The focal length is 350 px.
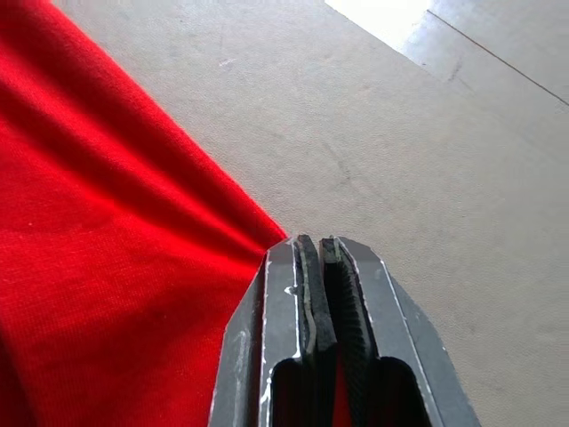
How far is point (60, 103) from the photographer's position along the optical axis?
0.111 meters

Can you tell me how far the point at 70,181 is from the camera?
103 millimetres

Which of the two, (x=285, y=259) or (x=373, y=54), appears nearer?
(x=285, y=259)

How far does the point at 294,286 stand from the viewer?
0.072 metres

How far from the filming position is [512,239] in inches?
4.91

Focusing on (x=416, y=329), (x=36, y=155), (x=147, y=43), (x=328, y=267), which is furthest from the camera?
(x=147, y=43)

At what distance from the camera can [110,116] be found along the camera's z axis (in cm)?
11.2

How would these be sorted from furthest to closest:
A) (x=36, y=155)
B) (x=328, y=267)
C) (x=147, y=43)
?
1. (x=147, y=43)
2. (x=36, y=155)
3. (x=328, y=267)

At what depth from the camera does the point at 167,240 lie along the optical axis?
10.0cm

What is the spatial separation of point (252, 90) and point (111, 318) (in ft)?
0.300

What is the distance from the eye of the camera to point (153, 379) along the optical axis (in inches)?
3.44

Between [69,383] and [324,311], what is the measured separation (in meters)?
0.062

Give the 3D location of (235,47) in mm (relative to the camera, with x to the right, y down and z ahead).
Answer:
(-20, -66, 139)

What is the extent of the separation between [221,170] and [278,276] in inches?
1.96

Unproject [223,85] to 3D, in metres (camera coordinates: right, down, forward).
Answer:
(-0.023, -0.047, 0.131)

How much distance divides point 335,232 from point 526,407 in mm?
75

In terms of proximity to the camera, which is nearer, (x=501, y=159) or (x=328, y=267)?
(x=328, y=267)

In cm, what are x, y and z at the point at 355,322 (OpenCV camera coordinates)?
(1.3, 2.1, 6.7)

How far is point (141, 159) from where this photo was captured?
108 mm

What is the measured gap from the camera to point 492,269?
118mm

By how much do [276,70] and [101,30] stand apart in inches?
2.74

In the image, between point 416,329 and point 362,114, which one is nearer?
point 416,329

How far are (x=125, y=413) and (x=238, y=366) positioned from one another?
0.045 meters
